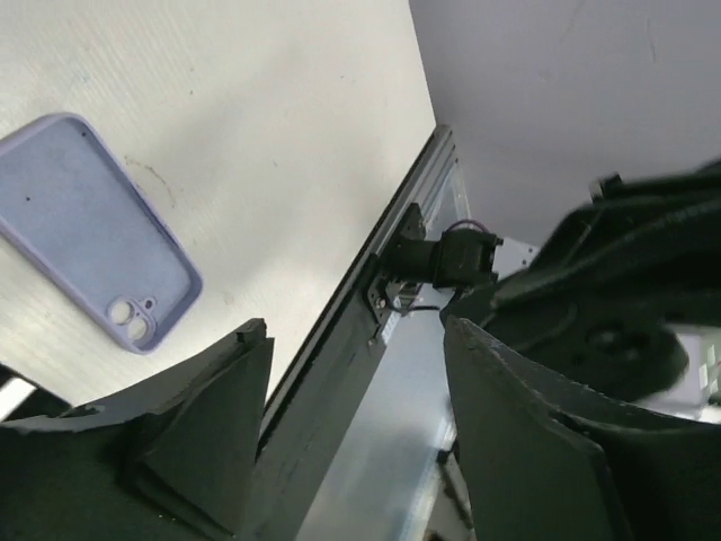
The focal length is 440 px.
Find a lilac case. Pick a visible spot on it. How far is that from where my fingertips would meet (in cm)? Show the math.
Where the fingertips would meet: pixel (361, 328), depth ≈ 14.9 cm
Lilac case: pixel (73, 213), depth ≈ 26.1 cm
Forward = object depth - fingertip depth = 26.1 - 14.9 = 11.2 cm
Right of the fingertips ≈ -17.2 cm
Down from the fingertips ≈ -5.5 cm
Distance = √(forward² + right² + down²) = √(11.2² + (-17.2)² + (-5.5)²) = 21.2 cm
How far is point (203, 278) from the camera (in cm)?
34.4
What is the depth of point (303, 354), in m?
0.48
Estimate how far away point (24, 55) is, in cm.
23.7
